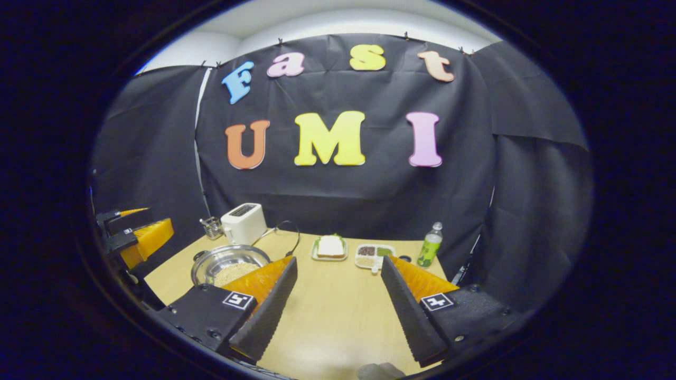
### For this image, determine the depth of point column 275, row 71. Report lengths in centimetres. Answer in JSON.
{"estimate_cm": 69.9}

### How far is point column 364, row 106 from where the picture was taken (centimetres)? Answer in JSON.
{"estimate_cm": 75.6}

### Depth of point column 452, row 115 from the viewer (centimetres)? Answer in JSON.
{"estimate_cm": 64.4}

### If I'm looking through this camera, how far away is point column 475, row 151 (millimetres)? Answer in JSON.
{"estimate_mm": 652}

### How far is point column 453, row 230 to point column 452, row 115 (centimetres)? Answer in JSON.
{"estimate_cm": 70.3}

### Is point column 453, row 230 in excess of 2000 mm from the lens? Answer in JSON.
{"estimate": false}

